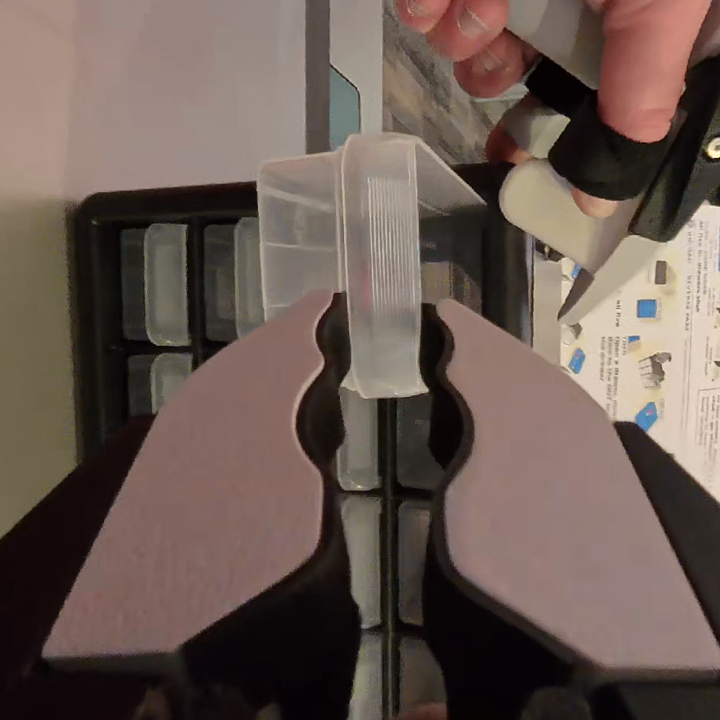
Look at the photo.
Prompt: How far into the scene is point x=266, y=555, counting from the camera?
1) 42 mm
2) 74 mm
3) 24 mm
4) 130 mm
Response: 2)

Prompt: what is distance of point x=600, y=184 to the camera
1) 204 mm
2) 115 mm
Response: 1)

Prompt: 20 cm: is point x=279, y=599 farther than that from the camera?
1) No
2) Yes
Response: 1)

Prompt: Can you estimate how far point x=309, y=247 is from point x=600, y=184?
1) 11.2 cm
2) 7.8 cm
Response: 1)

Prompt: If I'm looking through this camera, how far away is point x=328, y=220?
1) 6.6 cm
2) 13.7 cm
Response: 2)

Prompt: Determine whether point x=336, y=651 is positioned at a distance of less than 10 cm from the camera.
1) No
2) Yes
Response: 2)

